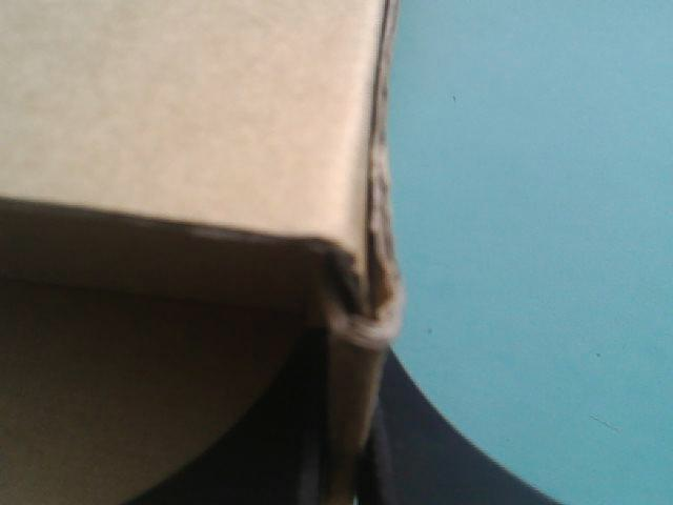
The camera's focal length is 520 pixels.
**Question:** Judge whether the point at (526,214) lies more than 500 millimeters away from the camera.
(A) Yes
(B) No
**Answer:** B

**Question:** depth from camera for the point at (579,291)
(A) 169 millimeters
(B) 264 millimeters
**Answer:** B

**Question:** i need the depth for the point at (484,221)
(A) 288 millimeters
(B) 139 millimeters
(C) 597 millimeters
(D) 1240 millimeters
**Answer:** A

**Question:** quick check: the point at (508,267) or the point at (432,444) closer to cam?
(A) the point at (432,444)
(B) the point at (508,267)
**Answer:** A

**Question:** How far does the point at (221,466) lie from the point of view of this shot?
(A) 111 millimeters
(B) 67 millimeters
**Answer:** B

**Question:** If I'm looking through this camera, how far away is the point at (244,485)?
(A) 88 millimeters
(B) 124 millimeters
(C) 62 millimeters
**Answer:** C

